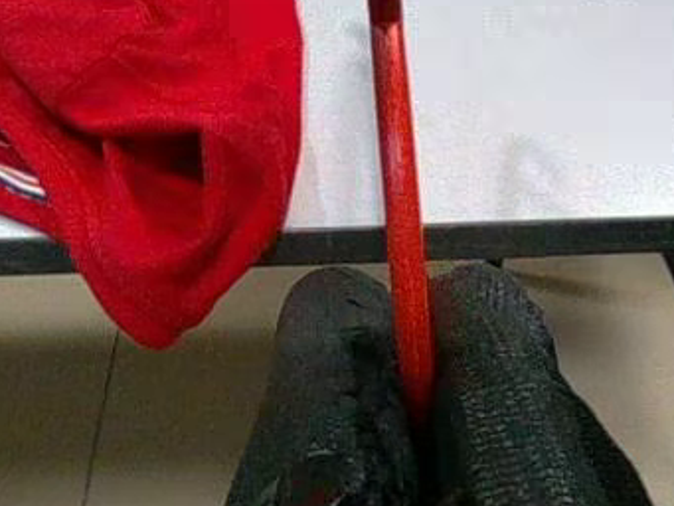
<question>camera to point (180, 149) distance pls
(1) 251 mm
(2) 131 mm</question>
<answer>(1) 251 mm</answer>
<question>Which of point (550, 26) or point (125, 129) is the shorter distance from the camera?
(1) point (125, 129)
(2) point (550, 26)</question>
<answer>(1) point (125, 129)</answer>
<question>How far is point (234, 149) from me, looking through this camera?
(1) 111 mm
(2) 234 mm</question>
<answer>(2) 234 mm</answer>
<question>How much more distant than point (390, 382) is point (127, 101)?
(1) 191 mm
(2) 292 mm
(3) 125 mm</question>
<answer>(1) 191 mm</answer>
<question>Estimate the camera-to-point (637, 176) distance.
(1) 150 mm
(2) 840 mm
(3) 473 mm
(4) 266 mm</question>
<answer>(4) 266 mm</answer>
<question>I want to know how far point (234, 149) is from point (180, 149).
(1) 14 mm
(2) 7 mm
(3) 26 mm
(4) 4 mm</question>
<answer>(3) 26 mm</answer>
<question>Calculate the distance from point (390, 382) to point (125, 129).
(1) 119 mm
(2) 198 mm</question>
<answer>(2) 198 mm</answer>
